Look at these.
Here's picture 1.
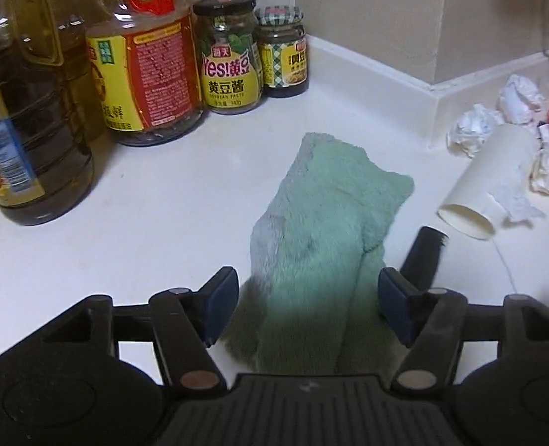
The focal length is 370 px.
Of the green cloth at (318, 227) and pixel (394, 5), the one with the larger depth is pixel (394, 5).
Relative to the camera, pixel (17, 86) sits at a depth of 0.21 metres.
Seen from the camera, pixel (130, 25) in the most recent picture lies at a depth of 0.27 metres.
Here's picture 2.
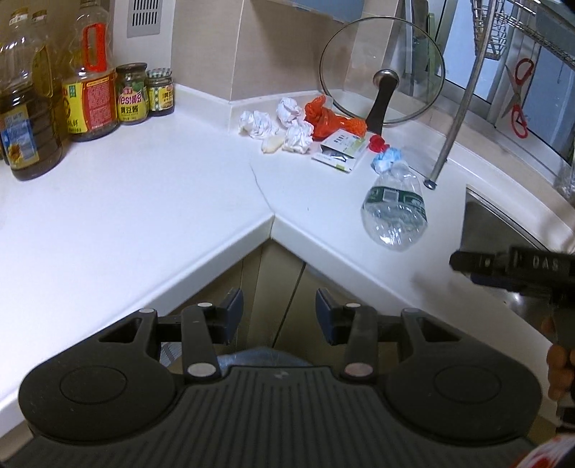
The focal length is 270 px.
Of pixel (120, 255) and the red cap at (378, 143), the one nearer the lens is pixel (120, 255).
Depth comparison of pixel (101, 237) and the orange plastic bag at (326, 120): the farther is the orange plastic bag at (326, 120).
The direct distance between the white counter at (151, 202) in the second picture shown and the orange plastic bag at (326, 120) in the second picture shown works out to 0.34 metres.
